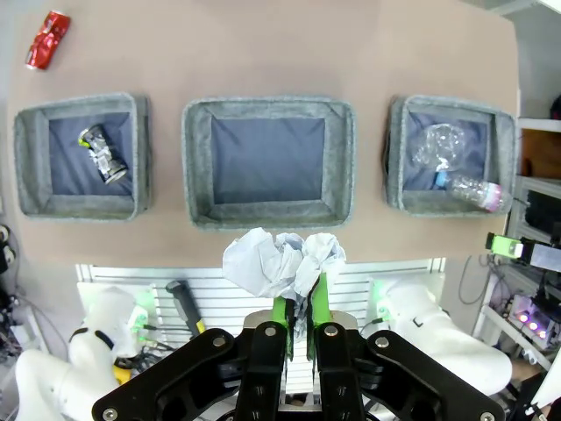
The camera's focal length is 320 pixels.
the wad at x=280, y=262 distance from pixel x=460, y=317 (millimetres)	2228
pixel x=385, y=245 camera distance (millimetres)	659
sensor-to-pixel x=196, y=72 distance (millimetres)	534
